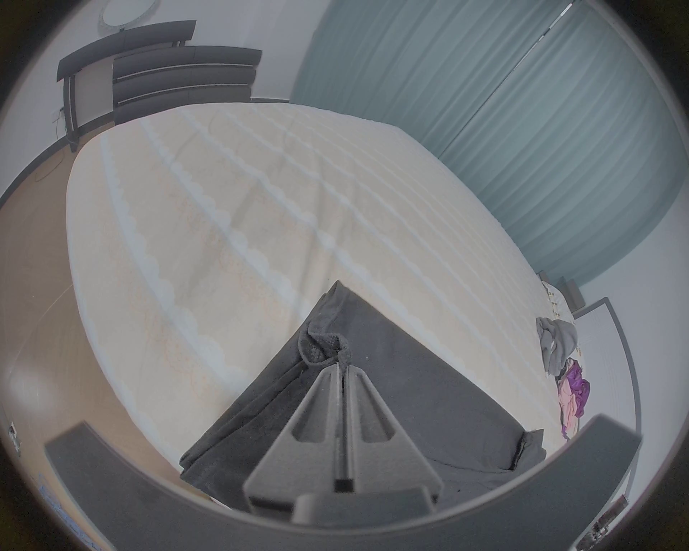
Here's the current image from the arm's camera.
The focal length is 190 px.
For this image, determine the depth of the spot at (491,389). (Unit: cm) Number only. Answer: 20.5
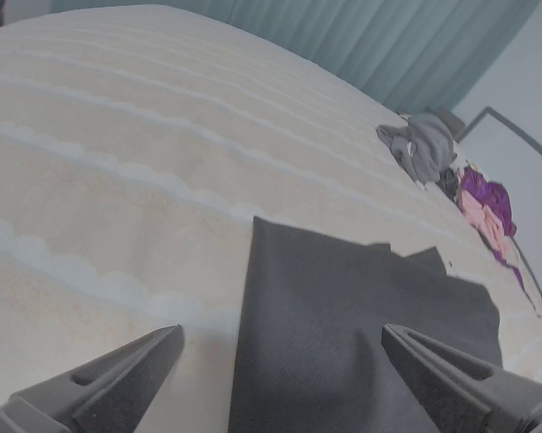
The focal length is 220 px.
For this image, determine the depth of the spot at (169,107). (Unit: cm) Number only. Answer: 20.1
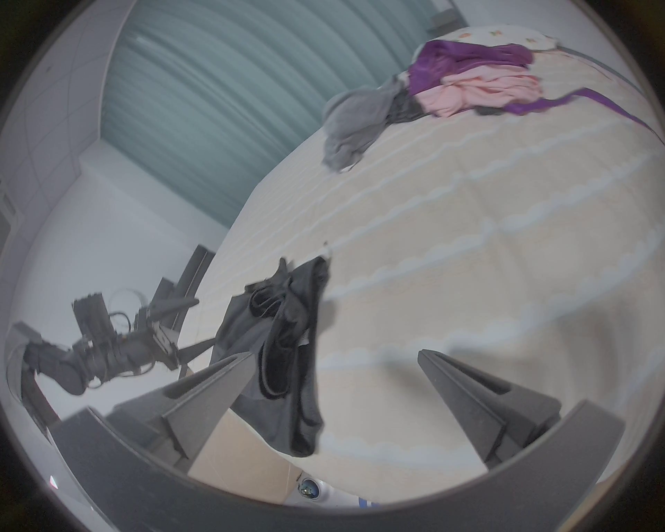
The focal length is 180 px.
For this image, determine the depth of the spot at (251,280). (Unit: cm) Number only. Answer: 40.1
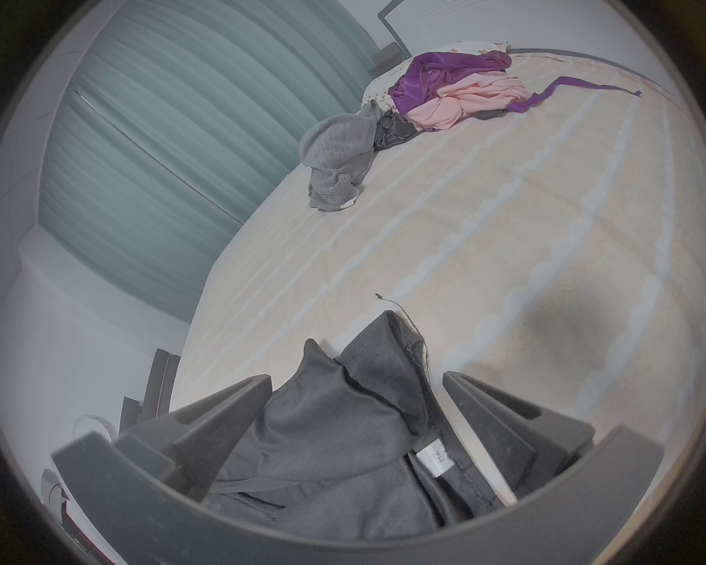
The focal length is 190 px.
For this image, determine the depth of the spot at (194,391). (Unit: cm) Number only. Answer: 39.8
